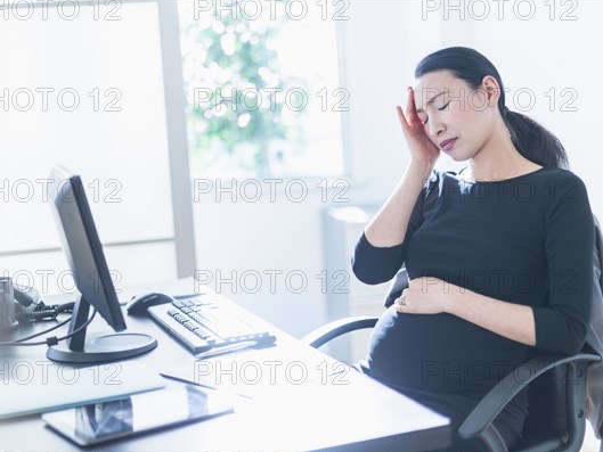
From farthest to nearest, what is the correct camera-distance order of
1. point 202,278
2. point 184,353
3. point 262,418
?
point 202,278 > point 184,353 > point 262,418

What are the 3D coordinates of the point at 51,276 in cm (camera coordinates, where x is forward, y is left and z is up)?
(282, 88, -18)

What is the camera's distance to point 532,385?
71.0 inches

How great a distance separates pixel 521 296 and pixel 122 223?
1572 millimetres

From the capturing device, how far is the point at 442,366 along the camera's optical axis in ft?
5.97

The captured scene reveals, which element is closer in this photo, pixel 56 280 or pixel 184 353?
pixel 184 353

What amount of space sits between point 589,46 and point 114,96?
1648 millimetres

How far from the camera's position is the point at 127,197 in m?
2.89

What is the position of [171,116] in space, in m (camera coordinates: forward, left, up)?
(2.85, 0.46, 0.39)

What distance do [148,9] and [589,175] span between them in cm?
166

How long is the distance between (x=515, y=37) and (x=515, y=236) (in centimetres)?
159

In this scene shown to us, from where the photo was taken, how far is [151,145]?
2.88 metres

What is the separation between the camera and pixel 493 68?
1.98 meters

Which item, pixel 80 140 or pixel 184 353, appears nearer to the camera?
pixel 184 353

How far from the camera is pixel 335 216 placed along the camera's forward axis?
3.76m

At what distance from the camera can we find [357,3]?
13.1ft

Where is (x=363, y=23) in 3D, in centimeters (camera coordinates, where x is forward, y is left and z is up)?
(401, -31, 102)

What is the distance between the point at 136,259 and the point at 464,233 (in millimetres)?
1409

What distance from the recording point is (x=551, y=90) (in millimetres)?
2925

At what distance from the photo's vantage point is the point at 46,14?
2764mm

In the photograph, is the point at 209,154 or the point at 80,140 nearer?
the point at 80,140

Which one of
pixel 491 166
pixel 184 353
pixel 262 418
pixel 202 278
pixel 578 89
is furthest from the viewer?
pixel 202 278

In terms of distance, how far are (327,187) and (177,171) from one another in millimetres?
1315
